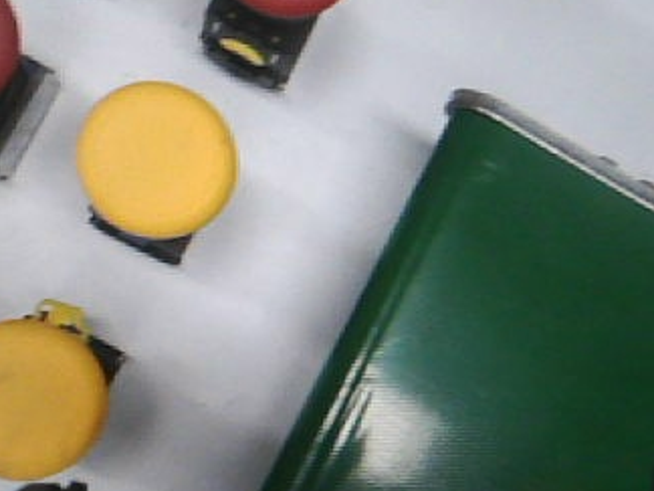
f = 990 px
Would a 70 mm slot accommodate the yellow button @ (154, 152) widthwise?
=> Yes.
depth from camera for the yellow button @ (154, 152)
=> 9.4 in.
